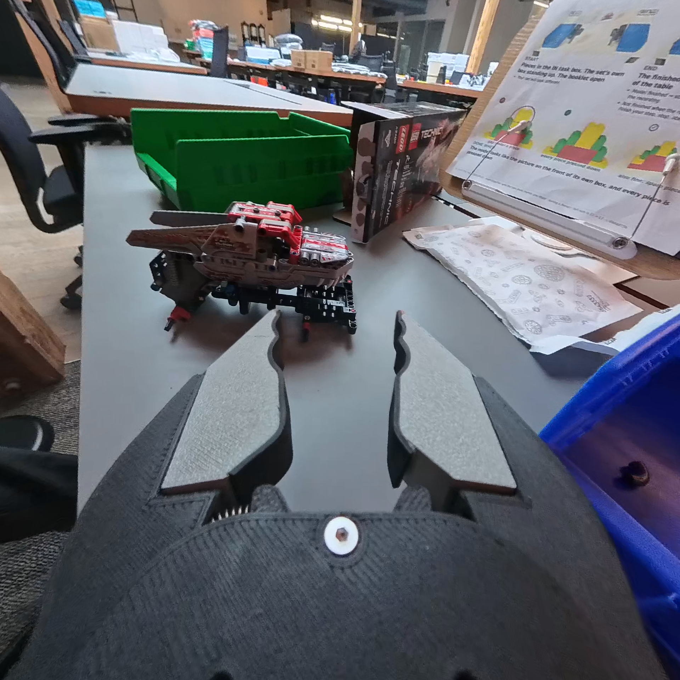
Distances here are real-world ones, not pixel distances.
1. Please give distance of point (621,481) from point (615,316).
Estimated: 0.191 m.
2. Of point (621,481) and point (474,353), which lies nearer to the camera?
Point (621,481) is closer to the camera.
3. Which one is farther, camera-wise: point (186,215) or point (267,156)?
It's point (267,156).
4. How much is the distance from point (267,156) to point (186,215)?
The distance is about 0.212 m.
